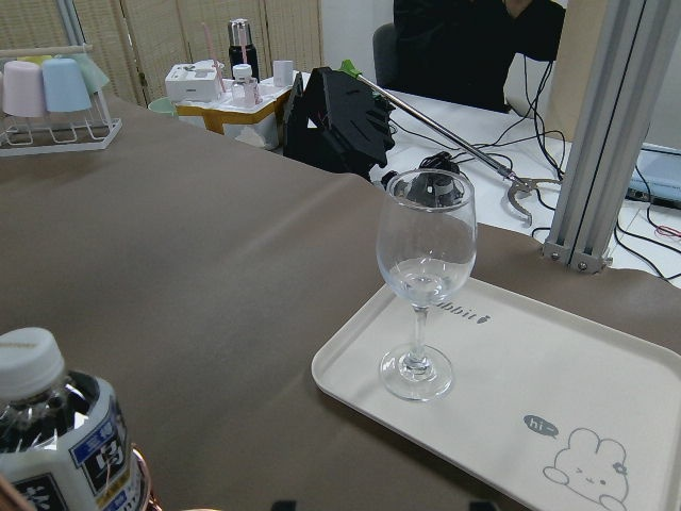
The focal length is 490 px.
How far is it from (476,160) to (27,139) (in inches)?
36.67

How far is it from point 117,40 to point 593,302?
1.69 meters

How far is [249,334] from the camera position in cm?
52.4

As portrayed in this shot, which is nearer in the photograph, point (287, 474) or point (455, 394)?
point (287, 474)

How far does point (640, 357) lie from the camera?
18.74 inches

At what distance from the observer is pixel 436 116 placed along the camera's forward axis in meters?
1.31

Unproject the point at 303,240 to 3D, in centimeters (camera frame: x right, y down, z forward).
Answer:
(-5.2, -1.9, 66.6)

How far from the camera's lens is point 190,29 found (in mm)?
2004

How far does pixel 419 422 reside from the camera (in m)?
0.43

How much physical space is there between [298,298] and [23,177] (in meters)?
0.61

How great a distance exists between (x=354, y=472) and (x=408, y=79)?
1.43 metres

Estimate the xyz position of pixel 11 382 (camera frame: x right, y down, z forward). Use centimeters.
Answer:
(-15.5, 6.0, 22.9)

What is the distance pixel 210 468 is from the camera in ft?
1.32

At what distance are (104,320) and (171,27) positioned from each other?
170.8 cm

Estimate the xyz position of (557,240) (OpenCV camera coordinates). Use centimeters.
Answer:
(25.8, -1.7, 58.9)

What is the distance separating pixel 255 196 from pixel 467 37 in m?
0.90

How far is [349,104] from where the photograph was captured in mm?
957

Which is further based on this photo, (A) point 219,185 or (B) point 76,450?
(A) point 219,185

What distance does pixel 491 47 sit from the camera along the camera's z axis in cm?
146.1

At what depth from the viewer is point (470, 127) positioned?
1.24 meters

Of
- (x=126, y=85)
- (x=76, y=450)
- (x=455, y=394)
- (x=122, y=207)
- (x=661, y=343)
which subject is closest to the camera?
(x=76, y=450)

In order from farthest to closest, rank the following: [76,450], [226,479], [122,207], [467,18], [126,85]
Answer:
[126,85] > [467,18] > [122,207] > [226,479] > [76,450]

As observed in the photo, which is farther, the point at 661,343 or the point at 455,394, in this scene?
the point at 661,343
